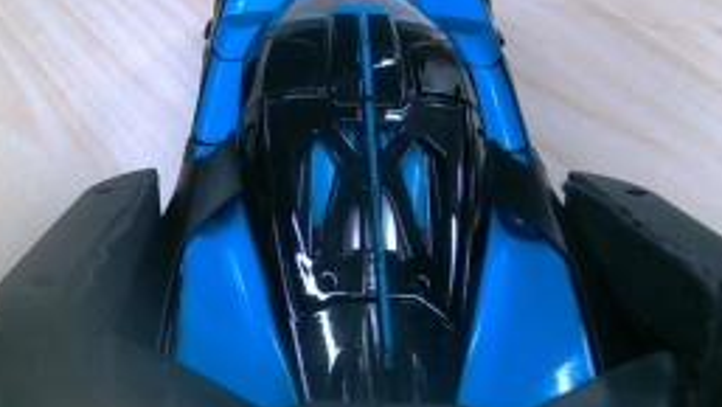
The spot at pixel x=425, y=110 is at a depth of 8.8 cm.
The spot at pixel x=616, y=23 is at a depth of 18.7 cm.
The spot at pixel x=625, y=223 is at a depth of 8.5 cm.
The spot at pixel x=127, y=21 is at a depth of 17.5 cm.
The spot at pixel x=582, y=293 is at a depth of 8.3 cm.
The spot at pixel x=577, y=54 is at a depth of 18.1 cm.
